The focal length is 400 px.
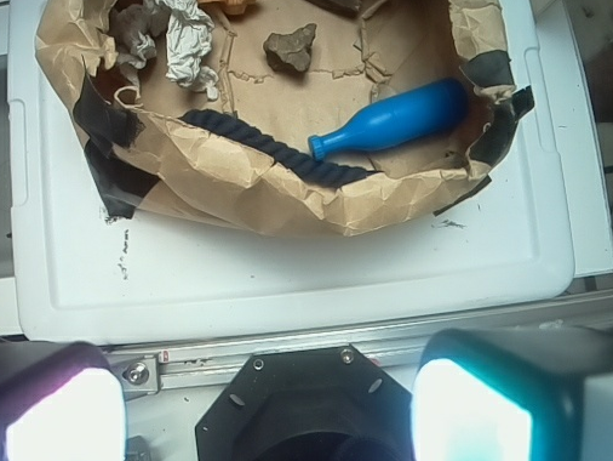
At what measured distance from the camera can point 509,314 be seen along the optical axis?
314mm

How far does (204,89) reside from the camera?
0.275 metres

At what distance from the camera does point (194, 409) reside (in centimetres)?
28.3

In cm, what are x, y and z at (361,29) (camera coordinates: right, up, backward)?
(4.2, 15.0, -29.9)

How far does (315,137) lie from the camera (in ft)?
0.898

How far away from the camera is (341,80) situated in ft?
0.972

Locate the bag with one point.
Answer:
[252,188]

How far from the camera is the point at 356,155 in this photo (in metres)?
0.285

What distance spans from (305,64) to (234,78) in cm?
5.2

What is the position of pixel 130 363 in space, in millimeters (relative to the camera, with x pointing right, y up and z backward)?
(-127, -97, -276)

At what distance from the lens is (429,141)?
0.936 ft

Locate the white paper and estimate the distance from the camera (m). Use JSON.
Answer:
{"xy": [184, 38], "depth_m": 0.253}

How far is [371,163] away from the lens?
0.939ft
